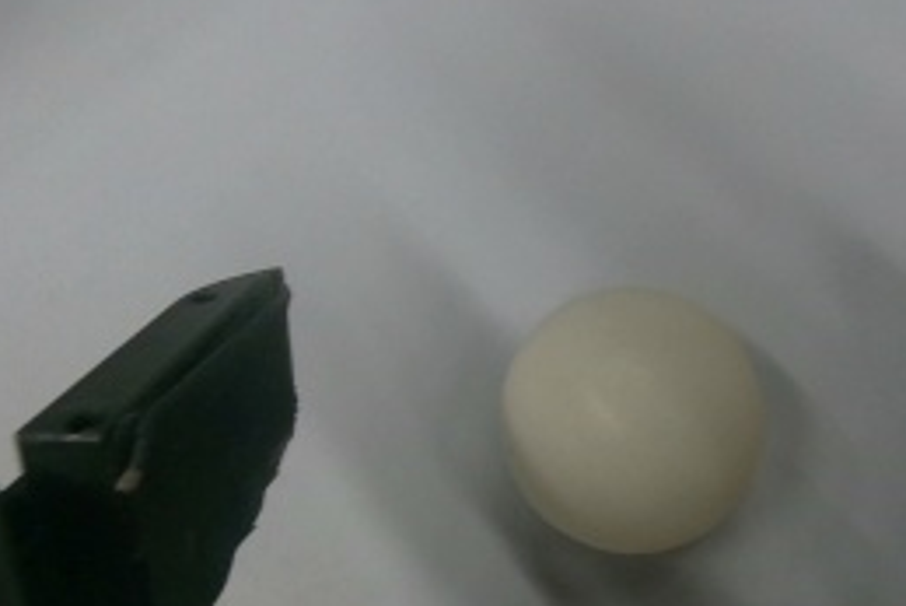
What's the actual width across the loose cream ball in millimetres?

37 millimeters

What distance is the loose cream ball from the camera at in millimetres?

100 millimeters

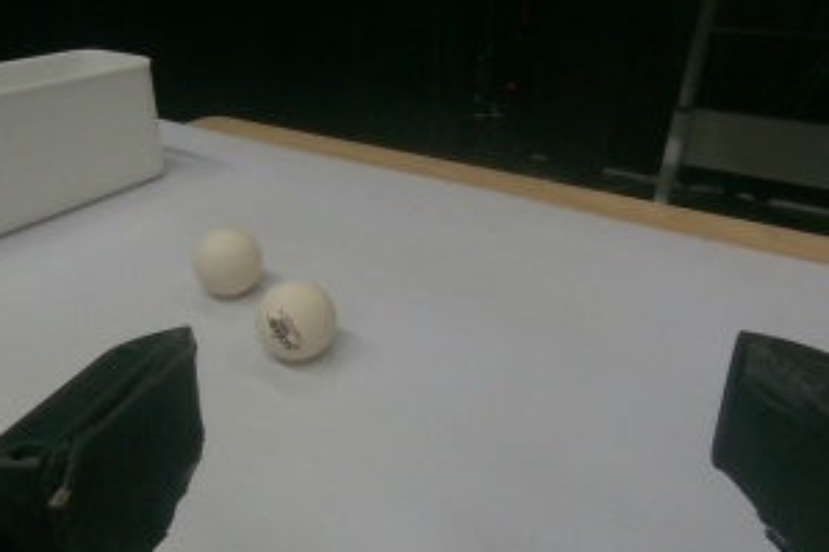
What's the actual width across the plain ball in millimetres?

38 millimeters

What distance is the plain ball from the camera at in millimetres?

338 millimeters

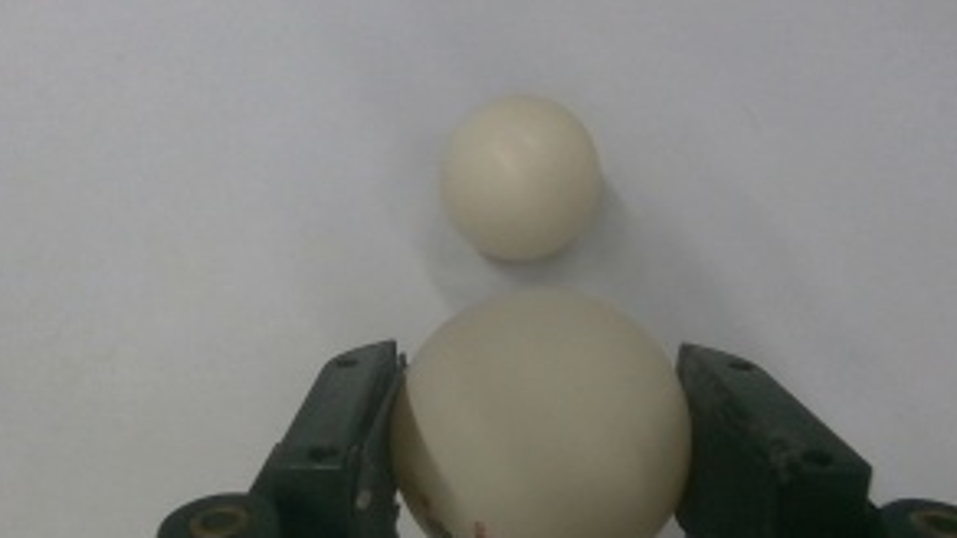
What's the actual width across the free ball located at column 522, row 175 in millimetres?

38 millimeters

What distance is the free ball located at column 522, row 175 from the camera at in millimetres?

160 millimeters

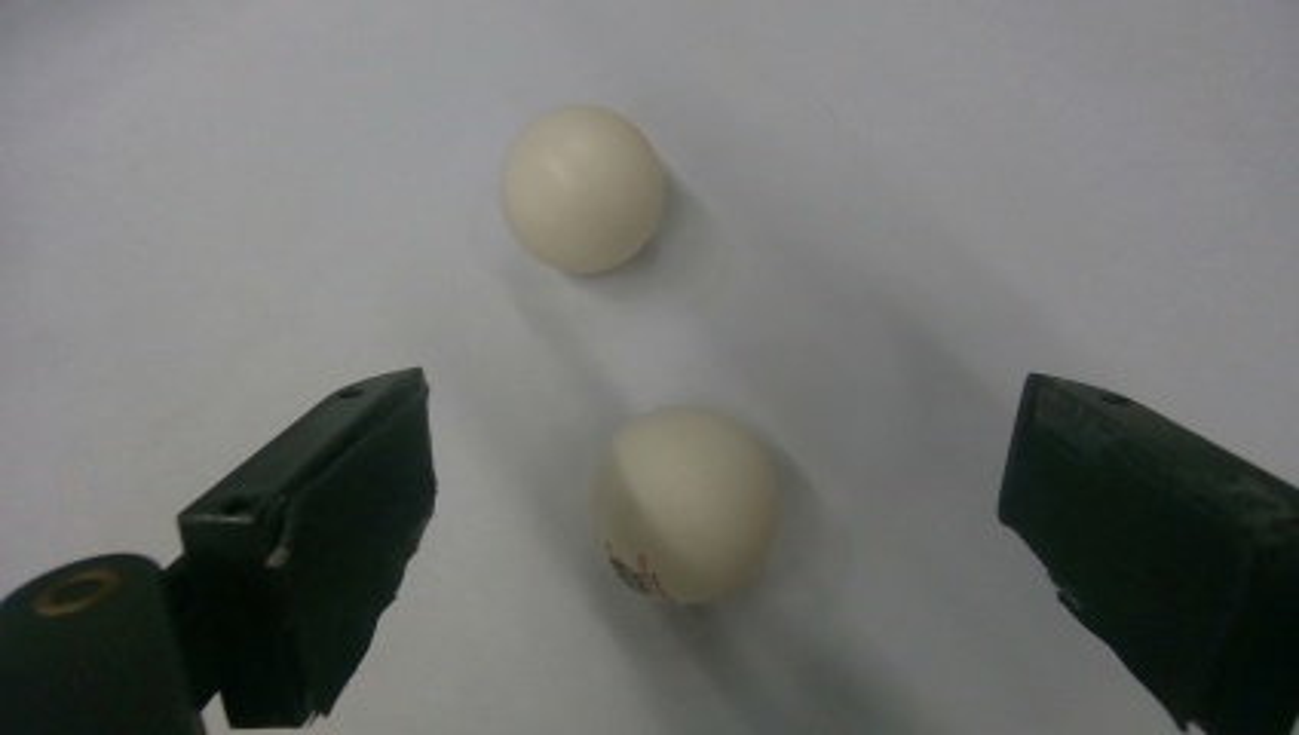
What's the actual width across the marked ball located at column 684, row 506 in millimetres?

36 millimeters

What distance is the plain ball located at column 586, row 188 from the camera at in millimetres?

146 millimeters

